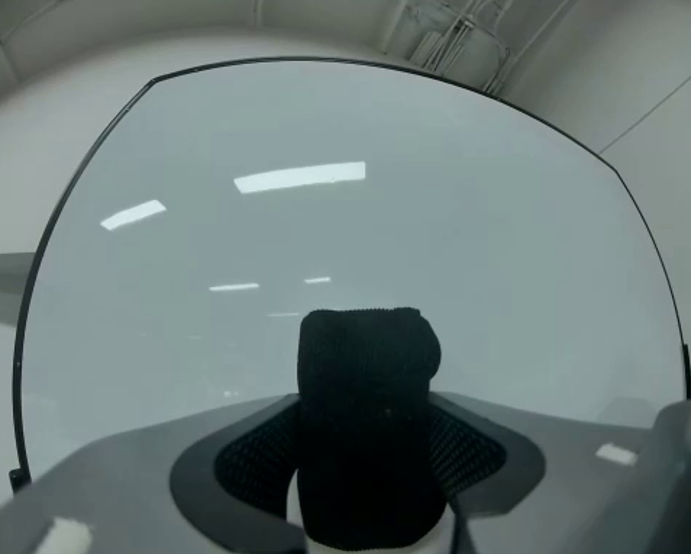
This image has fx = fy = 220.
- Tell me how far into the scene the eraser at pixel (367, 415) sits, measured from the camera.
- Approximately 8.2 cm.
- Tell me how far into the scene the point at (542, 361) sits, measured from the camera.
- Approximately 12.4 cm.
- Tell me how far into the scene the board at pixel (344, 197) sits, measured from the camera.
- Approximately 16.2 cm.
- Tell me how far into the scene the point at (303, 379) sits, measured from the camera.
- Approximately 8.7 cm.
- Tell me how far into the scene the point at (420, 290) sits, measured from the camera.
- Approximately 13.9 cm.
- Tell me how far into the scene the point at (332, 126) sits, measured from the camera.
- Approximately 19.6 cm.
